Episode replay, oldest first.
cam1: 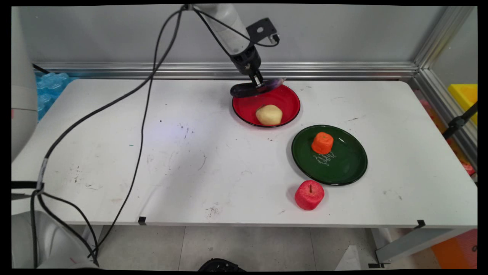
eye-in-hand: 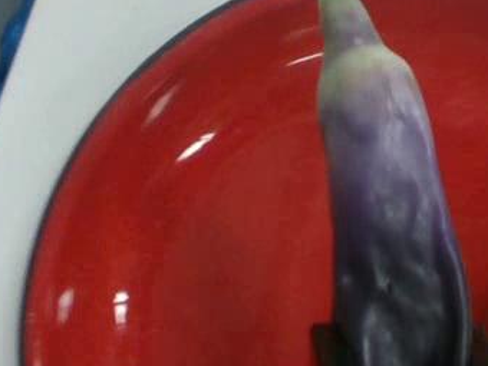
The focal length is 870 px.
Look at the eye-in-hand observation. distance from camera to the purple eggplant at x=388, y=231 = 16.0 cm.
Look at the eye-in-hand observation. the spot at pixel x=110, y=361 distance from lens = 30.5 cm.
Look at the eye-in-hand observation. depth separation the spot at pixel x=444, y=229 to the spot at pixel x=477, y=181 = 14.1 cm.
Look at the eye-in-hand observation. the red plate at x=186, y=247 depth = 31.4 cm.
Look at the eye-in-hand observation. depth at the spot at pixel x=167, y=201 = 31.5 cm.
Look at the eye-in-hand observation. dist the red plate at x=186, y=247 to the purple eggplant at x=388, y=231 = 16.2 cm.
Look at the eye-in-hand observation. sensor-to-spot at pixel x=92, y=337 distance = 30.4 cm.
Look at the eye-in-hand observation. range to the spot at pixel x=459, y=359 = 15.7 cm.
